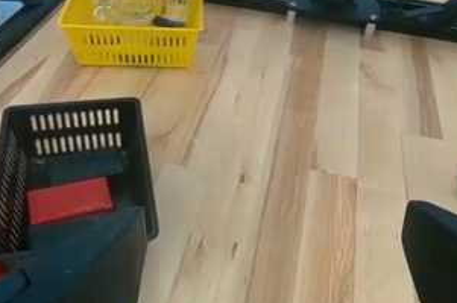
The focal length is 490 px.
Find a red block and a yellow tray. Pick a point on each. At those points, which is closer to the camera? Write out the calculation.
Red block: pixel (72, 200), depth ≈ 38.6 cm
Yellow tray: pixel (105, 44), depth ≈ 53.2 cm
Depths: 38.6 < 53.2
Answer: red block
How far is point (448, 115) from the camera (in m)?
0.534
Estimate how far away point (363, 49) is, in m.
0.627
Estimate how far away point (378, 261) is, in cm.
38.5
